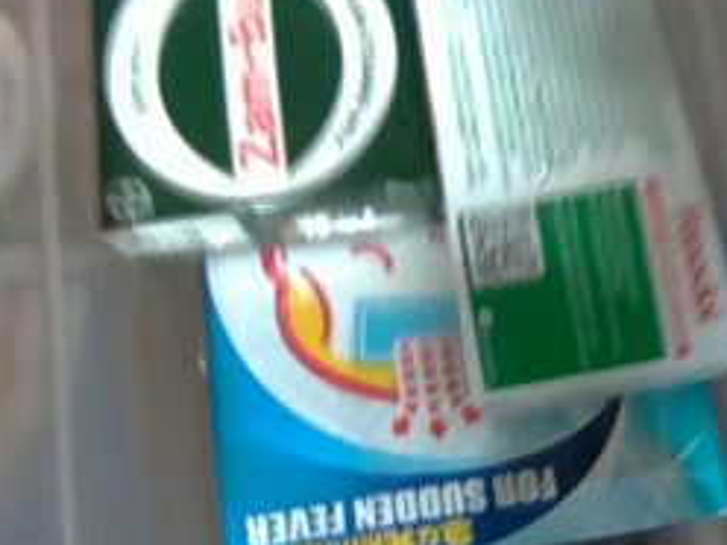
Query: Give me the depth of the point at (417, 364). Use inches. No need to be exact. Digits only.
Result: 8
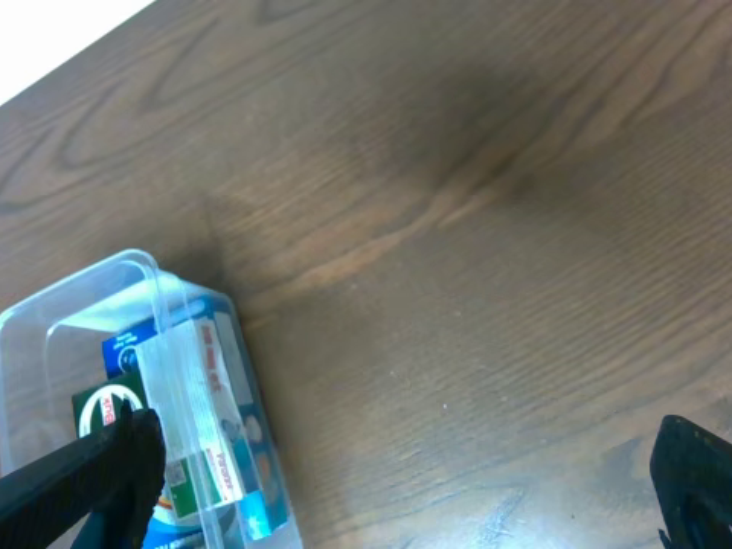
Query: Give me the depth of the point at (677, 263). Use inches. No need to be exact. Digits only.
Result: 12
